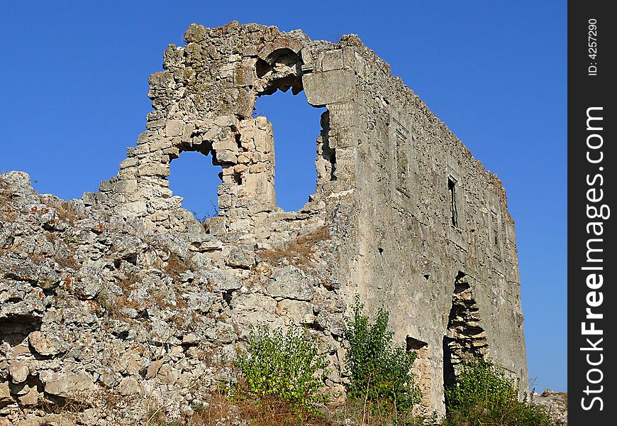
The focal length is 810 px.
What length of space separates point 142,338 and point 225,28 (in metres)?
7.09

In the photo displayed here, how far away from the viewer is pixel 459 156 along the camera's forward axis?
54.0ft

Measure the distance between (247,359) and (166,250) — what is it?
4.77ft

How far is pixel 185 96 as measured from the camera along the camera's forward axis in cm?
1319

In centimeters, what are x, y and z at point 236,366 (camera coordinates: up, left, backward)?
(-160, 75, -847)

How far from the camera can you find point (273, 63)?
12781mm

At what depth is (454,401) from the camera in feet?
45.3

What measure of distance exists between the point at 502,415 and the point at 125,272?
545 centimetres

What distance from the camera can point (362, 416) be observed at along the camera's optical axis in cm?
928

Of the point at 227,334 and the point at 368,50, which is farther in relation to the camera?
the point at 368,50

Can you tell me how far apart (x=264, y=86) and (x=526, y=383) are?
10.0 meters

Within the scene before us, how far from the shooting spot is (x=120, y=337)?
7332mm

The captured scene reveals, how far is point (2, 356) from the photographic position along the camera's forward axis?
21.9 feet

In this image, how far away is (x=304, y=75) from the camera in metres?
12.1

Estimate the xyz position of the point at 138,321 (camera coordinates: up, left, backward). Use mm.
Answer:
(-1015, 1595, -7590)

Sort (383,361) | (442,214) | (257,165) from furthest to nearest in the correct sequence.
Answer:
(442,214), (257,165), (383,361)

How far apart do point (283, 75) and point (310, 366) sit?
5325 millimetres

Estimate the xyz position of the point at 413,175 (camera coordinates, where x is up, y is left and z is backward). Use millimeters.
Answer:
(623, -1751, -13531)

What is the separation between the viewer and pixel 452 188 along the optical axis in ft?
52.1

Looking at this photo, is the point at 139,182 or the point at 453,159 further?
the point at 453,159

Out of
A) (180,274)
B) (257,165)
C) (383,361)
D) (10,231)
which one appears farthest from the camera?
(257,165)

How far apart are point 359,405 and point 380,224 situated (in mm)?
3234

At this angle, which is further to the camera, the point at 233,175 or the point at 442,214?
the point at 442,214
